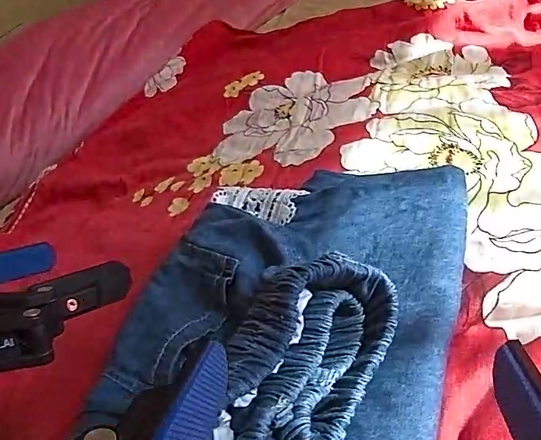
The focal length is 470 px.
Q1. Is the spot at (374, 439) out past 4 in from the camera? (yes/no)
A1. yes

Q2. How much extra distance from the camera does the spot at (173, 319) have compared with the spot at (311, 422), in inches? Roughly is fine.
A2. approximately 3 in

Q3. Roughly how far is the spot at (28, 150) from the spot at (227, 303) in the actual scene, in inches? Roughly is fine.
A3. approximately 22 in

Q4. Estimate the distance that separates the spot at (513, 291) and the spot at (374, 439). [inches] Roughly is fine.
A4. approximately 4 in

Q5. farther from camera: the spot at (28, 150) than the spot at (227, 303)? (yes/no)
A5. yes

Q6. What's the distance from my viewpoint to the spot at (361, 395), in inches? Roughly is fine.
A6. approximately 7 in

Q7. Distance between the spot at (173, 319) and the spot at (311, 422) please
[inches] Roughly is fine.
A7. approximately 4 in

